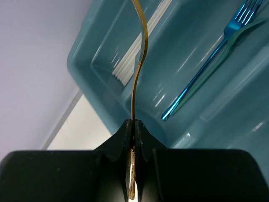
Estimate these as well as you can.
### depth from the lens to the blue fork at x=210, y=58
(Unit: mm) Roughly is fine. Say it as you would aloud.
Two hundred forty-one millimetres

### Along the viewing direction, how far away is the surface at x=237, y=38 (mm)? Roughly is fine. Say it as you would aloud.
Two hundred twenty-two millimetres

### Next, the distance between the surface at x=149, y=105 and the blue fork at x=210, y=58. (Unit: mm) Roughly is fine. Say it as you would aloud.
One hundred twenty millimetres

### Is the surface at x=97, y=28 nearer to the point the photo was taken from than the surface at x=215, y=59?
No

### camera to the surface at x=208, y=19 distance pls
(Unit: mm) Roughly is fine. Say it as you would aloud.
Two hundred thirty-three millimetres

